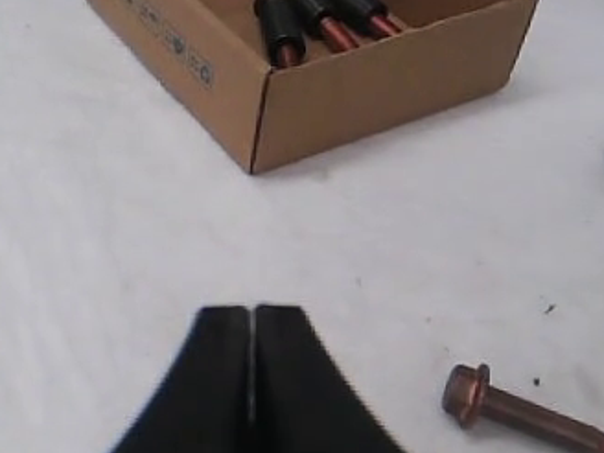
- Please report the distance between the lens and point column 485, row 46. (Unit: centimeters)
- 38.9 centimeters
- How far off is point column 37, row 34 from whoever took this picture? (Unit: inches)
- 15.4 inches
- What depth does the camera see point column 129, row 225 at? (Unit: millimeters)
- 316 millimeters
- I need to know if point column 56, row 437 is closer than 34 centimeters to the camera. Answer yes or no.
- Yes
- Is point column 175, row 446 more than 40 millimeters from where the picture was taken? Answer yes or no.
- Yes
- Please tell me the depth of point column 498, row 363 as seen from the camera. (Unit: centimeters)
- 30.1 centimeters
